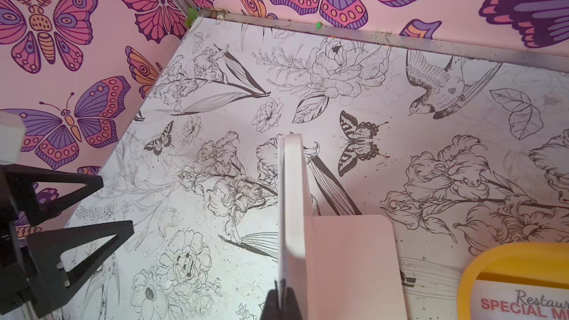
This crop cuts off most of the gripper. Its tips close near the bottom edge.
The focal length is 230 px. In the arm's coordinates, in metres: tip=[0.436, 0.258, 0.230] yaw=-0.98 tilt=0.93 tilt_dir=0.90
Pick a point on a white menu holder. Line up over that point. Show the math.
White menu holder: pixel (365, 292)
Where the gripper would land: (349, 288)
Gap right in the picture ≈ 0.019 m
Gap up in the picture ≈ -0.003 m
Picture right, in the arm's axes = (cos(yaw), sin(yaw)) = (cos(-0.98), sin(-0.98)) = (0.557, -0.830)
Picture up, in the arm's axes = (-sin(yaw), cos(yaw)) = (0.830, 0.557)
Move = gap right × picture right + gap up × picture up = 0.019 × (0.557, -0.830) + (-0.003) × (0.830, 0.557) = (0.008, -0.017) m
New position = tip + move = (0.436, 0.258) + (0.008, -0.017) = (0.444, 0.241) m
Distance to move = √(0.008² + (-0.017)²) = 0.019 m
Lined up to begin with (within 0.02 m)? 0.019 < 0.02, so yes
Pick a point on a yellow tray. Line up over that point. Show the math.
Yellow tray: pixel (512, 265)
Where the gripper would land: (349, 288)
Gap right in the picture ≈ 0.146 m
Gap up in the picture ≈ 0.021 m
Picture right, in the arm's axes = (cos(yaw), sin(yaw)) = (cos(-0.98), sin(-0.98)) = (0.557, -0.830)
Picture up, in the arm's axes = (-sin(yaw), cos(yaw)) = (0.830, 0.557)
Move = gap right × picture right + gap up × picture up = 0.146 × (0.557, -0.830) + 0.021 × (0.830, 0.557) = (0.099, -0.109) m
New position = tip + move = (0.436, 0.258) + (0.099, -0.109) = (0.535, 0.149) m
Distance to move = √(0.099² + (-0.109)²) = 0.147 m
Lined up to begin with (within 0.02 m)? 0.147 ≥ 0.02, so no
